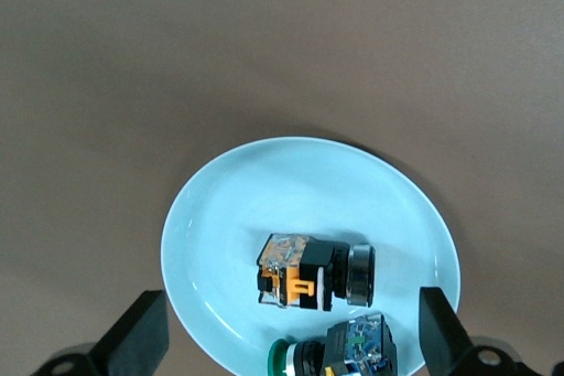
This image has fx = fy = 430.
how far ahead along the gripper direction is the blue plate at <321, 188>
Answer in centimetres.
10
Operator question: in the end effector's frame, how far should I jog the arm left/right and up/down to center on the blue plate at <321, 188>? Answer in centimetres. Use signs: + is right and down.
1, -2
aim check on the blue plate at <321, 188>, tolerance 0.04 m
yes
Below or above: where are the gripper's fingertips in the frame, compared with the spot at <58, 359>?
above
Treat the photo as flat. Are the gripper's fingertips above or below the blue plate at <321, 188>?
below
